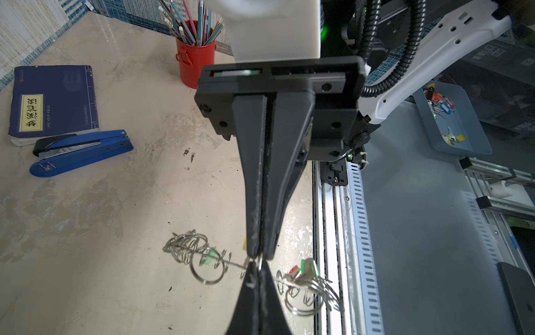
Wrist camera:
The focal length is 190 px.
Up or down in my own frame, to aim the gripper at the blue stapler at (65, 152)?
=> Down
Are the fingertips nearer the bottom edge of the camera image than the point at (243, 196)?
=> Yep
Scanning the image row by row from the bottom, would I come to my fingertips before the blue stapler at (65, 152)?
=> Yep
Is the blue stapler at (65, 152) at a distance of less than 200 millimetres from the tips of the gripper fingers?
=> Nope
